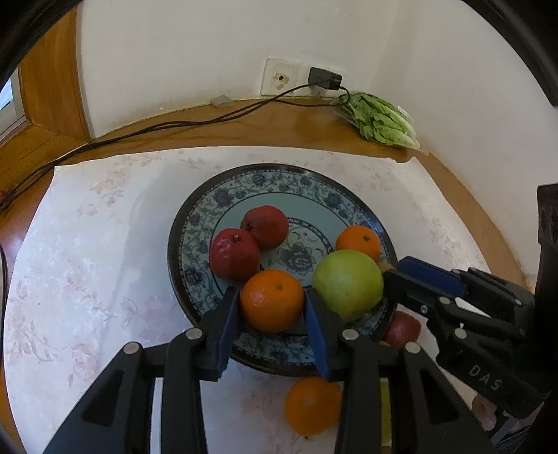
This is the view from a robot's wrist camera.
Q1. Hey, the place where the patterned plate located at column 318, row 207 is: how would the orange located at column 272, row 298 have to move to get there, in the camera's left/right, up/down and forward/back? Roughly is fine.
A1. right 44 mm, then up 59 mm, then forward 88 mm

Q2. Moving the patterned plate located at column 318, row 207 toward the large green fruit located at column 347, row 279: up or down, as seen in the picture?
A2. down

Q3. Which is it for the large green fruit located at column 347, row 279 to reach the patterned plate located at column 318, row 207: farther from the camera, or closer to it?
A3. farther

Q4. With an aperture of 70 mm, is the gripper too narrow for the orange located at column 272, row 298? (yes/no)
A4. no

